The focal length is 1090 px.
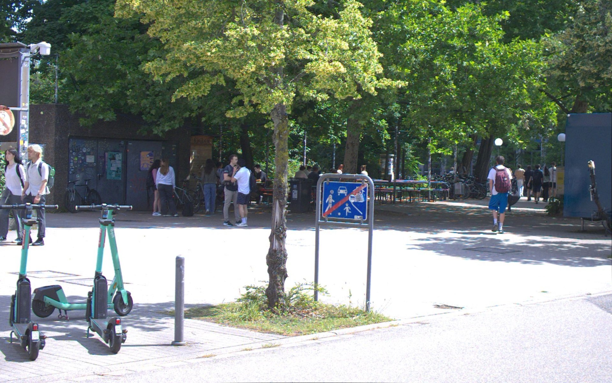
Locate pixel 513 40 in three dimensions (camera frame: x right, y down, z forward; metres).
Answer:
(5.88, -4.09, 30.63)

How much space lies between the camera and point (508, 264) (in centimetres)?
2009

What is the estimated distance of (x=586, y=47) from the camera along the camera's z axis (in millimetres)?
23423

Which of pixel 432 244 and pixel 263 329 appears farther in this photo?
pixel 432 244

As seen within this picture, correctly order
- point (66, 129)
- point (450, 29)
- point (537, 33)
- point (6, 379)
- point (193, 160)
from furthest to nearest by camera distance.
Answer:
point (193, 160), point (66, 129), point (537, 33), point (450, 29), point (6, 379)

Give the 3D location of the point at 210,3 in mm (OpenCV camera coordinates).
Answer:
(-967, -1880, 11259)

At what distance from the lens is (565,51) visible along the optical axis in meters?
24.8

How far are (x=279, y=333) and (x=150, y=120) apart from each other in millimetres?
24617

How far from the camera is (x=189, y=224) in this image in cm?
2773

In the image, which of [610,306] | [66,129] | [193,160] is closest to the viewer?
[610,306]

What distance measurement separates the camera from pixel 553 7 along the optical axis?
3017cm

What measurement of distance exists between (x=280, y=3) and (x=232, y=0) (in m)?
1.26

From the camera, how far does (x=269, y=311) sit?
38.9ft

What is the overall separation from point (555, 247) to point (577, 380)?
15.0m

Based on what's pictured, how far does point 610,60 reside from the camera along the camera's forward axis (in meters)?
22.2

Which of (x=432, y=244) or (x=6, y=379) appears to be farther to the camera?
(x=432, y=244)

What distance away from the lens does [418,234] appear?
25222 millimetres

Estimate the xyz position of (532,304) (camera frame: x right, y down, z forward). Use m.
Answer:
(3.04, 1.53, 14.52)

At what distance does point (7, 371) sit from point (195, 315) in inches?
144

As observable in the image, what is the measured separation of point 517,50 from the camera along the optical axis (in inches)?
1066

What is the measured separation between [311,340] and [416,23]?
55.1 ft

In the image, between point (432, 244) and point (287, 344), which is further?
point (432, 244)

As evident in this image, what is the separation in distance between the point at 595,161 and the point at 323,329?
57.1ft
